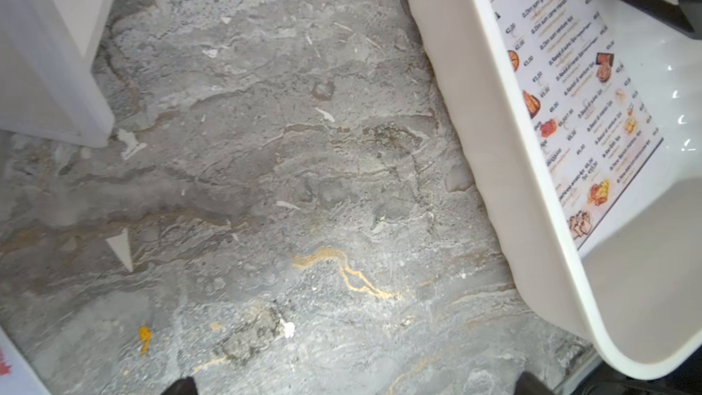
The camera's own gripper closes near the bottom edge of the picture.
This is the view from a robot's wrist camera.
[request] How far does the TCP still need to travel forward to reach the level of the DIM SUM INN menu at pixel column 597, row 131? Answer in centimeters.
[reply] The DIM SUM INN menu at pixel column 597, row 131 is 19.5 centimeters ahead.
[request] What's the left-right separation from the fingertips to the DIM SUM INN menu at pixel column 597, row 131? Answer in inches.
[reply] 7.5 inches to the right, approximately.
